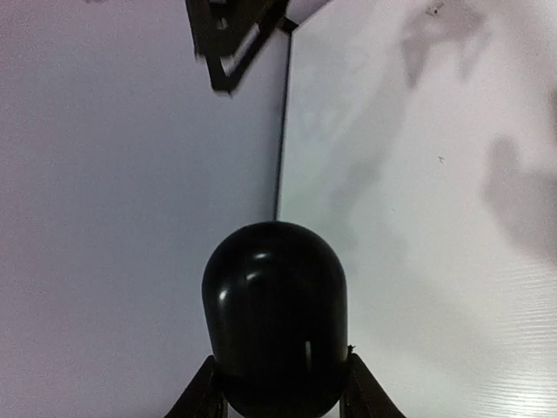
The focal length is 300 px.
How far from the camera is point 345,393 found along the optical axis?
81mm

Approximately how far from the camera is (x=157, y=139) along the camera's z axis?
0.504m

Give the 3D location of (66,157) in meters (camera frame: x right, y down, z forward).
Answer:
(-0.333, -0.086, 0.400)

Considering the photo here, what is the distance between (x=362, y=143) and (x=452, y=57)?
19.3cm

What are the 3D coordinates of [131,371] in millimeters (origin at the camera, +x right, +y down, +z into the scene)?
(-234, 269, 411)

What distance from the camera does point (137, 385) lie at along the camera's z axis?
16.20 inches

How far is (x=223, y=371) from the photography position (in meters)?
0.077

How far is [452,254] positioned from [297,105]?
45.4 cm

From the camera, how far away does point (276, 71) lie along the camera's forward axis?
70.8cm

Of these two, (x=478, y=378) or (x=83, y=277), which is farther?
(x=83, y=277)

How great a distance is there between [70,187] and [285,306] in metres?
0.469

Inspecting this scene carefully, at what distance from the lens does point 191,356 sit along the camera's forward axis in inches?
18.88

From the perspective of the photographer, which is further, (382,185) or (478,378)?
(382,185)

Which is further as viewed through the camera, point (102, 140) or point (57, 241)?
point (102, 140)

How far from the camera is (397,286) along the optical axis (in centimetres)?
33.9

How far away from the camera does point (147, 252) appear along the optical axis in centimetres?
46.7

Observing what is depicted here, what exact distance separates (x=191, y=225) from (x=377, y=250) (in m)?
0.320
